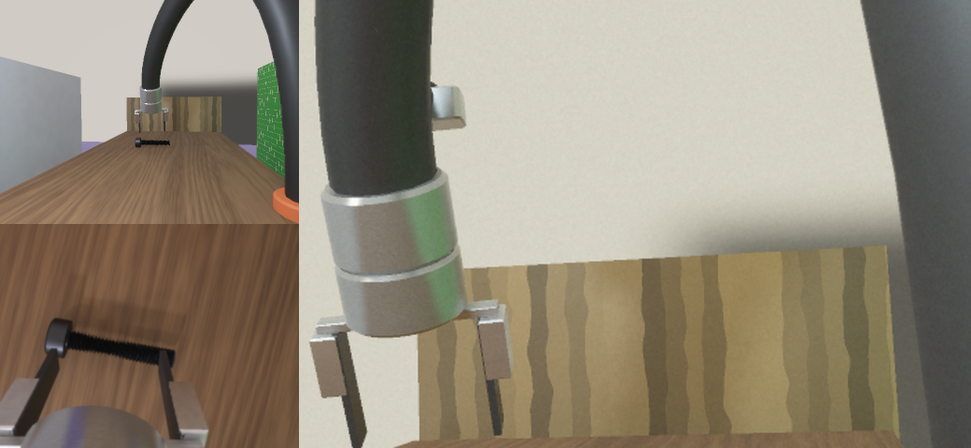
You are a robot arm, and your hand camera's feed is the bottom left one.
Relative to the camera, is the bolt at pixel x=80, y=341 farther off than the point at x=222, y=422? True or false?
False
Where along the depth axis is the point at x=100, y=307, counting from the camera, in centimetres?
26 cm
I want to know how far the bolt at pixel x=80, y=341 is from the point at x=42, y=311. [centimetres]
6 cm
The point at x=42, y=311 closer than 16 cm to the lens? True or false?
False
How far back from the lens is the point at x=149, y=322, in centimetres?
27 cm
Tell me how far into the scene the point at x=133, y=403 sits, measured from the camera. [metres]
0.27 m
